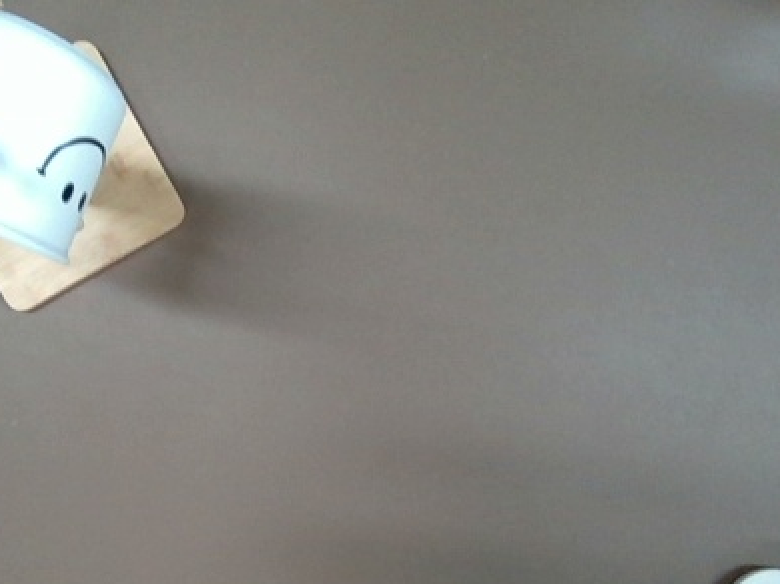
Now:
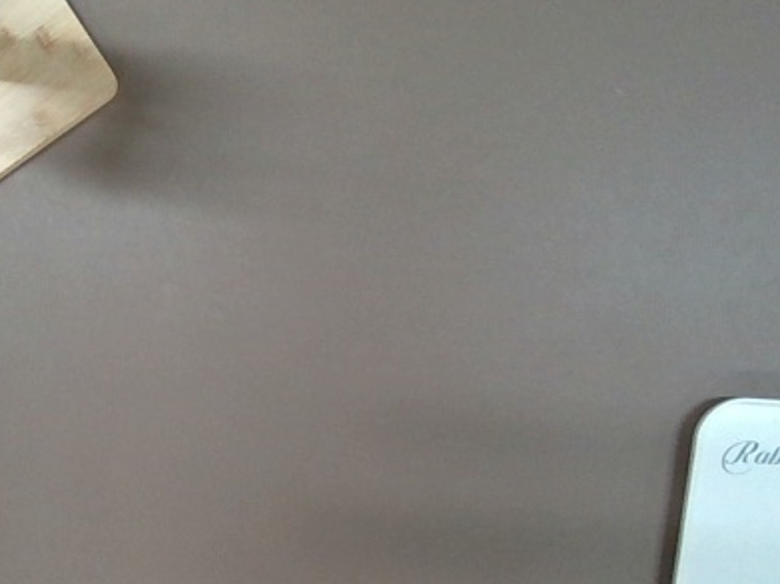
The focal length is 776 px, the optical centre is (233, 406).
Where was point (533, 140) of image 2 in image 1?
[584, 300]
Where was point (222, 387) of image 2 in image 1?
[259, 512]
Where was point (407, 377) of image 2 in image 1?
[443, 518]
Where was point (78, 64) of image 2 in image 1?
[148, 192]
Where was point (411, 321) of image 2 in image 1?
[451, 464]
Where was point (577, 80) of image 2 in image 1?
[630, 247]
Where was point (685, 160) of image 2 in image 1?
[731, 332]
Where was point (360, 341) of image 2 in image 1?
[398, 479]
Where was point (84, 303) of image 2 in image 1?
[131, 418]
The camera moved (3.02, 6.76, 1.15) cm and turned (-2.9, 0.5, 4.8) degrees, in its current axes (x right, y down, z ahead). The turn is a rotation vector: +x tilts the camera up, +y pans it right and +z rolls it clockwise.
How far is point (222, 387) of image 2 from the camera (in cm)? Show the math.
In image 1: (259, 512)
Lens distortion: small
Without the rotation = (259, 512) rotated by (2.9, -0.5, -4.8) degrees = (259, 470)
Disparity in y = 470 - 387 = 83 px
Pixels from centre = 470 - 406 = 64 px
Depth = (focal length * move down - pixels from centre * move ahead) / disparity = (776 * 6.76 - 64 * 1.15) / 83 = (5245.76 - 73.6) / 83 = 5172.16 / 83 = 62.3 cm
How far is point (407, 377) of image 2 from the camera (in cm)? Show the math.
In image 1: (443, 518)
Lens distortion: small
Without the rotation = (443, 518) rotated by (2.9, -0.5, -4.8) degrees = (442, 460)
Disparity in y = 460 - 377 = 83 px
Pixels from centre = 460 - 406 = 54 px
Depth = (focal length * move down - pixels from centre * move ahead) / disparity = (776 * 6.76 - 54 * 1.15) / 83 = (5245.76 - 62.1) / 83 = 5183.66 / 83 = 62.5 cm
